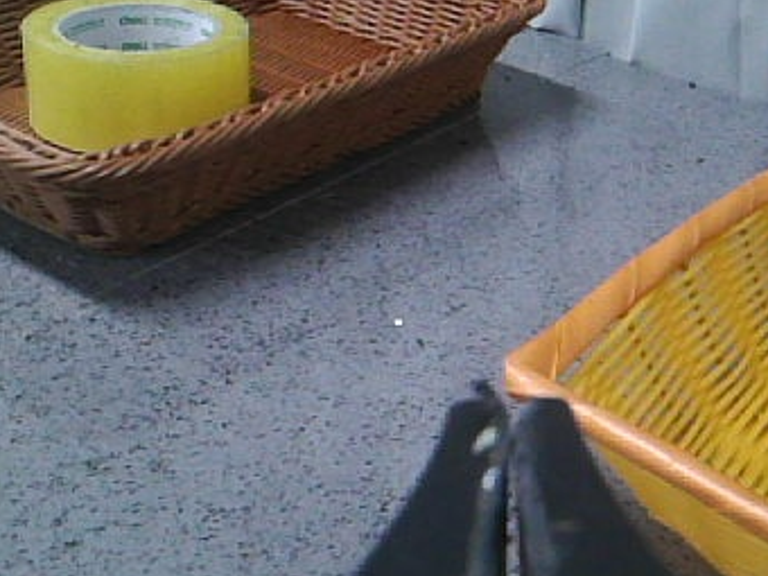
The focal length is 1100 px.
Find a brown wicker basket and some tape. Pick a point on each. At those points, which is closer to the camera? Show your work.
Brown wicker basket: pixel (348, 5), depth ≈ 73.6 cm
Tape: pixel (123, 64), depth ≈ 52.4 cm
Comparison: 52.4 < 73.6
Closer to the camera: tape
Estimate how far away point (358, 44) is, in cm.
71.4
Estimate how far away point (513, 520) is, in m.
0.094
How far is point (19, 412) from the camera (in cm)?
39.3
